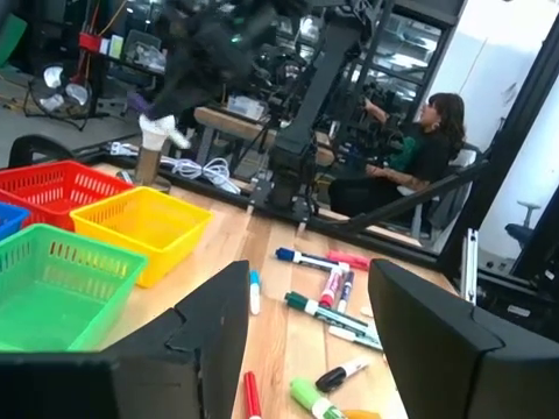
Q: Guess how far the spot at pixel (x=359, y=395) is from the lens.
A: It's roughly 0.360 metres from the lens.
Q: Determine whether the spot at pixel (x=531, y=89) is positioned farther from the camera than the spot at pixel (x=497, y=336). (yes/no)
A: yes
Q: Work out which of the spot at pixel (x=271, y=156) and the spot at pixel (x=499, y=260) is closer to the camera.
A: The spot at pixel (x=271, y=156) is closest.
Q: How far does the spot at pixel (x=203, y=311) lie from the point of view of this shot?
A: Close to 0.072 metres.
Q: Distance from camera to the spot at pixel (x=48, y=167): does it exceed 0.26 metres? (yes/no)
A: yes
